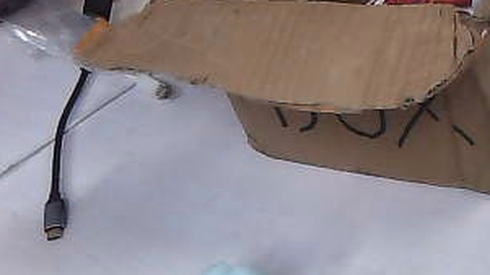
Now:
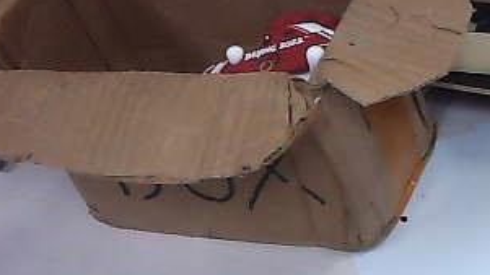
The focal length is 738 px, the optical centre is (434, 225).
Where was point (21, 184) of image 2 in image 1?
[186, 112]
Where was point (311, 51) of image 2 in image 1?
out of view
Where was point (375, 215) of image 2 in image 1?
out of view
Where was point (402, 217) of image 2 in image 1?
out of view
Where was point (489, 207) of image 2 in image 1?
out of view
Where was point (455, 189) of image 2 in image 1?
out of view
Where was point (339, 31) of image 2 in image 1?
out of view
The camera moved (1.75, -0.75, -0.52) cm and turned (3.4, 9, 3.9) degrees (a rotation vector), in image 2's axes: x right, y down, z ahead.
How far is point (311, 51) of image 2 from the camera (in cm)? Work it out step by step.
Same point in image 1: out of view, so can't triangulate
Depth by eye ≈ 36.7 cm
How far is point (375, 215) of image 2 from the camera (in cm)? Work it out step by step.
Same point in image 1: out of view, so can't triangulate
Depth by eye ≈ 42.6 cm
